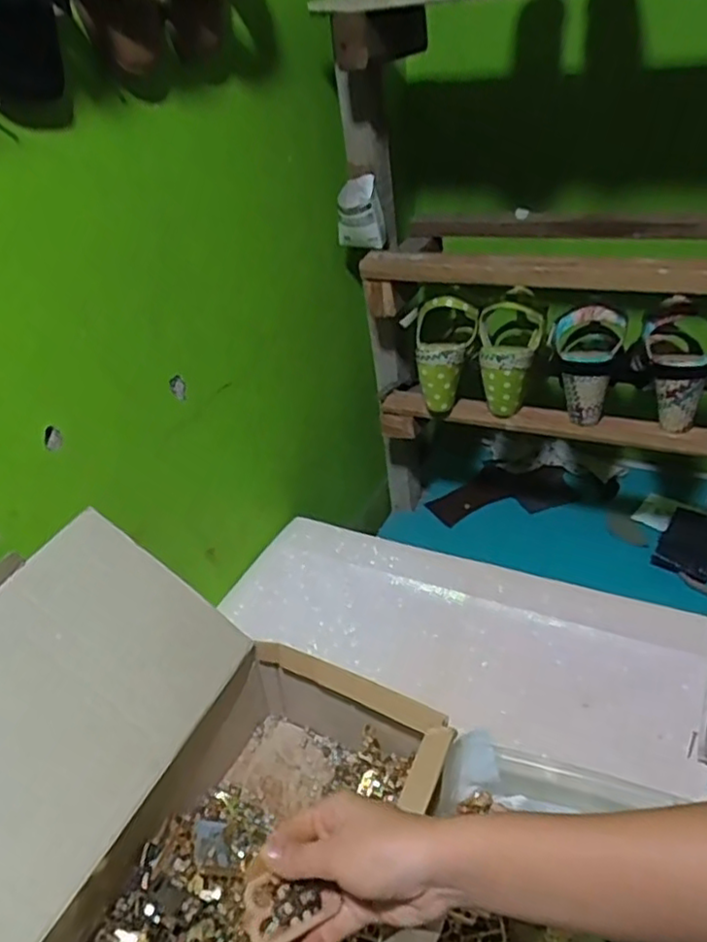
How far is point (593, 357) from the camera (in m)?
0.756
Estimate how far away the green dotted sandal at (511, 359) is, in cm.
83.5
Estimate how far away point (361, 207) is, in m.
0.809
